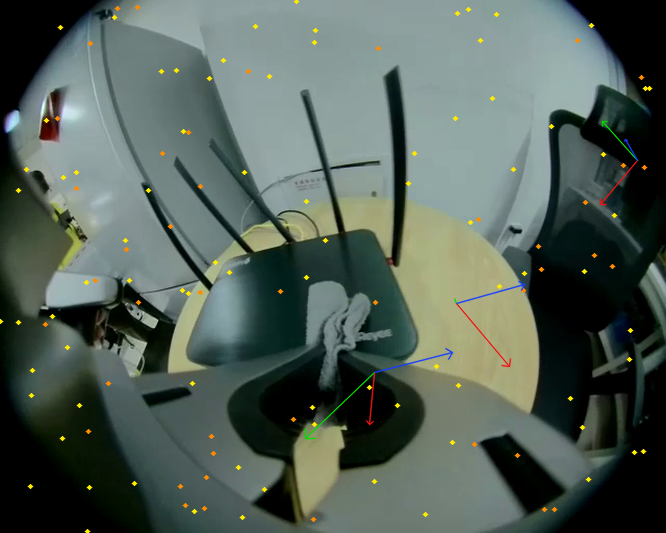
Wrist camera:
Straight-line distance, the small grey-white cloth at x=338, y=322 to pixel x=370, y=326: 3.0 cm.
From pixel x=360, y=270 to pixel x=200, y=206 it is 51.2 cm.
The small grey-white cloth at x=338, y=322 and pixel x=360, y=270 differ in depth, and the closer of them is the small grey-white cloth at x=338, y=322.
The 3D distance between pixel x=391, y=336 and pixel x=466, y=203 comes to 55.1 cm.
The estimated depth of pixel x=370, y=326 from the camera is 12.4 cm.
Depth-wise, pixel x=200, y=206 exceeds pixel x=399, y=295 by 23.8 cm.
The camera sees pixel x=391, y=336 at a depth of 11.4 cm.
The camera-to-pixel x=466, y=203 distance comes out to 40.4 cm.
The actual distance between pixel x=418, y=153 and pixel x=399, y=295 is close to 42.4 cm.
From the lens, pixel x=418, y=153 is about 34.3 cm away.
